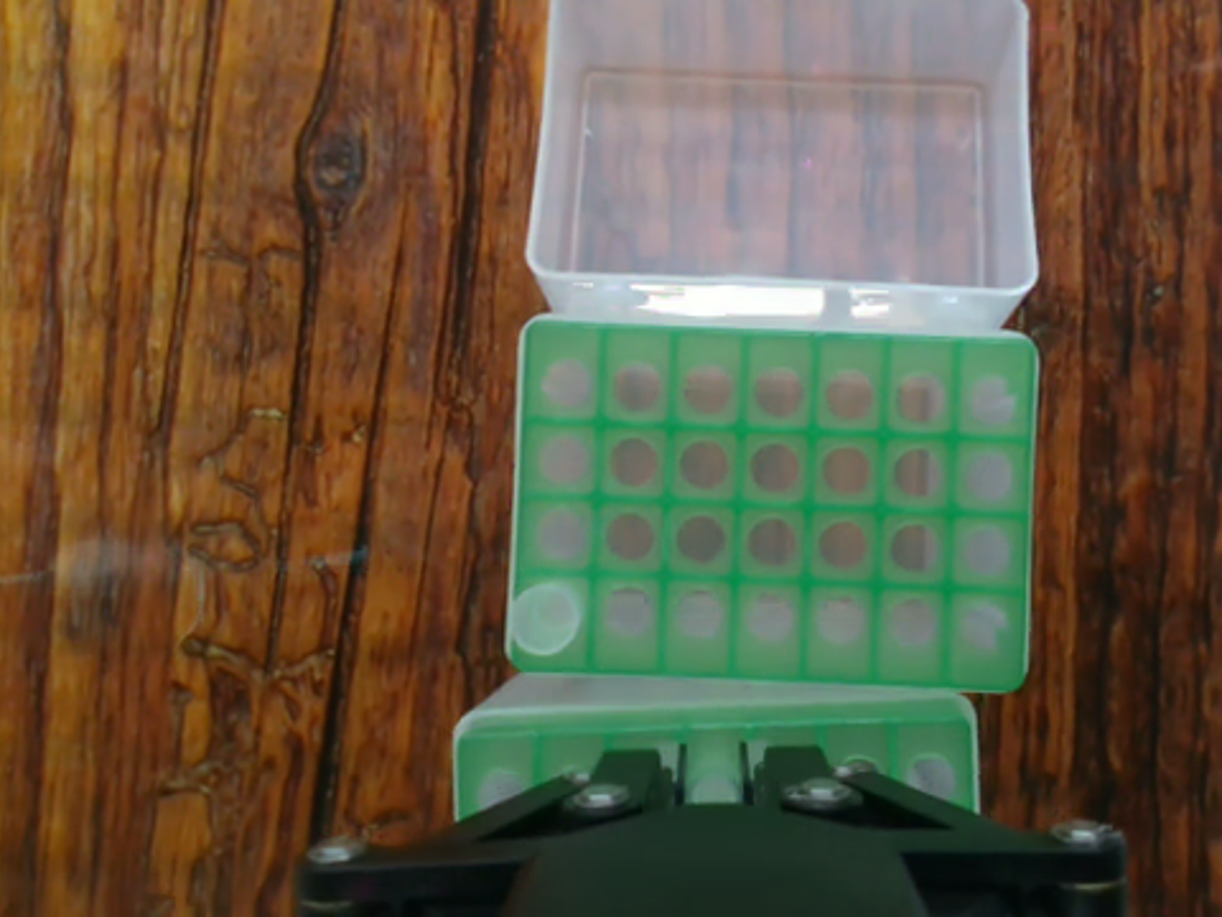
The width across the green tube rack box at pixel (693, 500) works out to 3.2 inches.
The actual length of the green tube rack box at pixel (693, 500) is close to 4.7 inches.
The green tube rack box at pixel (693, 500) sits 10.6 inches from the camera.
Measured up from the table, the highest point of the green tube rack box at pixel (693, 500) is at 5.6 inches.
